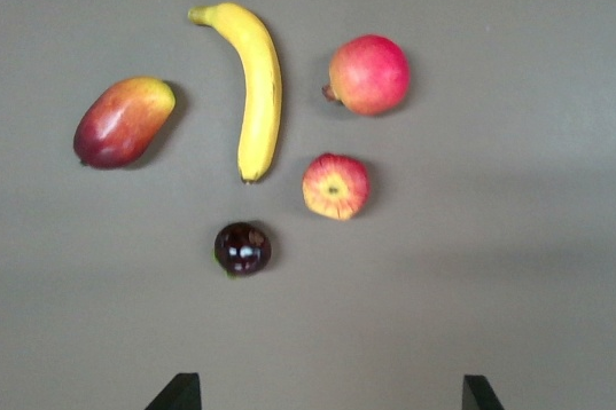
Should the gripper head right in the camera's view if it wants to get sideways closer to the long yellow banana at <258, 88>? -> No.
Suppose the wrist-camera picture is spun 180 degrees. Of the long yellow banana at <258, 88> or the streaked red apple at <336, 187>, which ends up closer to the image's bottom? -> The long yellow banana.
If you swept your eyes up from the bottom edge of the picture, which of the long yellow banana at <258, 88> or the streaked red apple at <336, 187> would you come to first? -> The streaked red apple.
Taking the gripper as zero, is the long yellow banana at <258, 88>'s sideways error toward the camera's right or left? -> Left.
